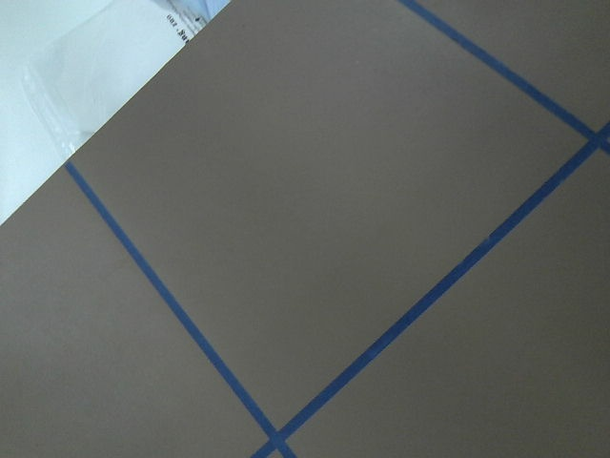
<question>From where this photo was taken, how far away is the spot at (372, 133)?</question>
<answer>17.6 in</answer>
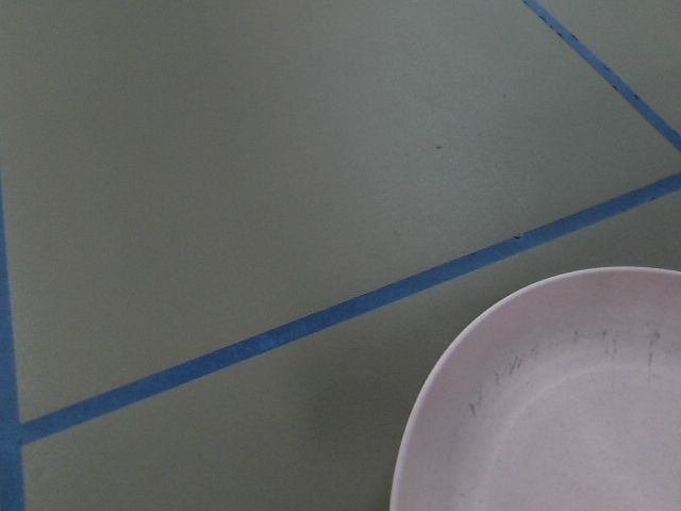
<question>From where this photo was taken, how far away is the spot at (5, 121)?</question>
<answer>12.6 in</answer>
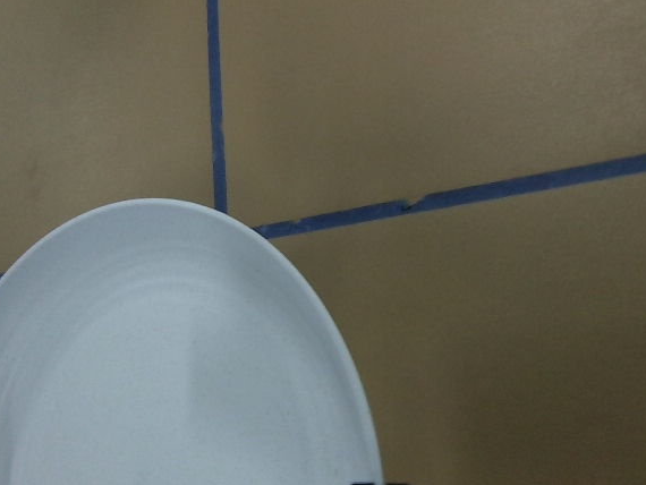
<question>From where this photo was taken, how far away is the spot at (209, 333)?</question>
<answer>8.5 in</answer>
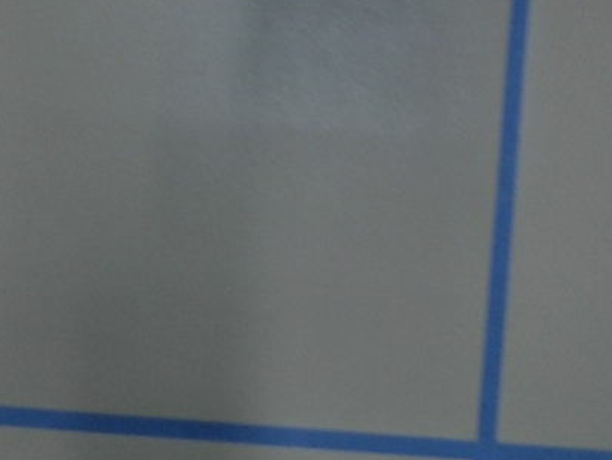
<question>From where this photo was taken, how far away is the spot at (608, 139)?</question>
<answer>14.5 in</answer>
